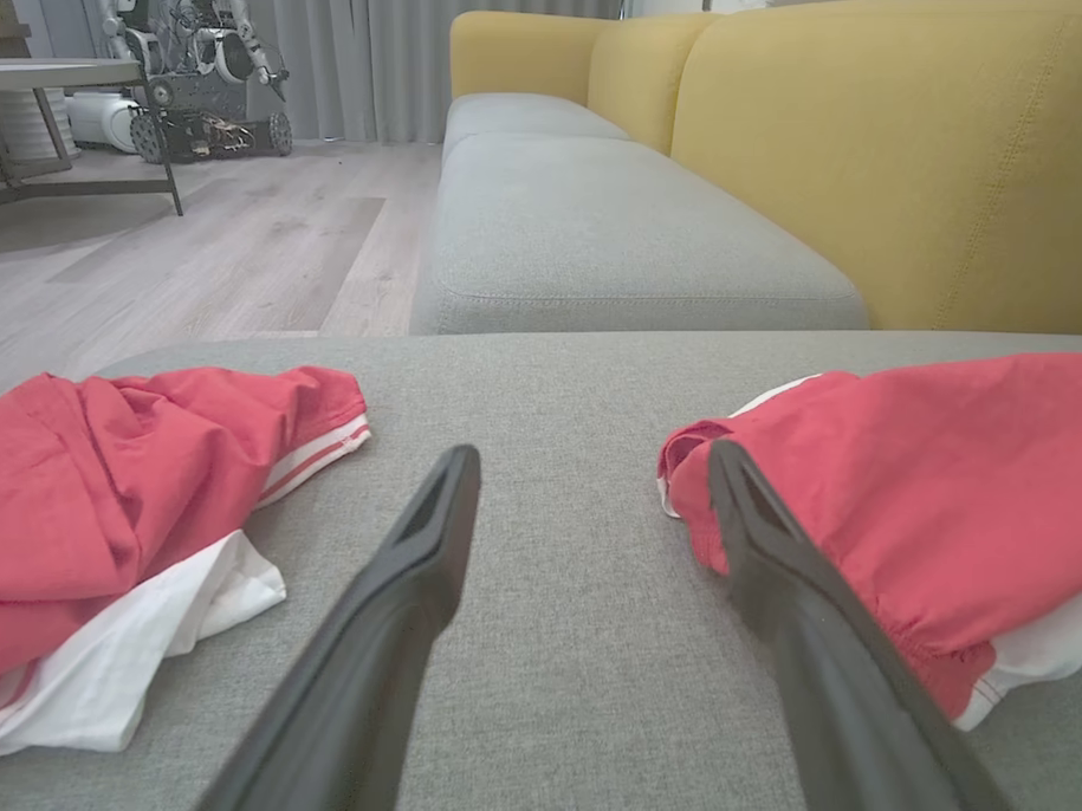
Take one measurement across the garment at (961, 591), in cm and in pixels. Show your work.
Actual size ≈ 13.0 cm
Edges: (941, 363), (974, 728)
Size in the image = √((974 - 941)² + (728 - 363)²) = 366 px
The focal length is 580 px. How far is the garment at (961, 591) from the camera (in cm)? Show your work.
Depth = focal length × actual size / size in the image = 580 × 13.0 / 366 = 20.6 cm
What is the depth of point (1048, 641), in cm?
18.5
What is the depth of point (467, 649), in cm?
21.4
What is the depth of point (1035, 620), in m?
0.183
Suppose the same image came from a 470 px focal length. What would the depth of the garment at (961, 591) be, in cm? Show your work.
Depth = focal length × actual size / size in the image = 470 × 13.0 / 366 = 16.7 cm
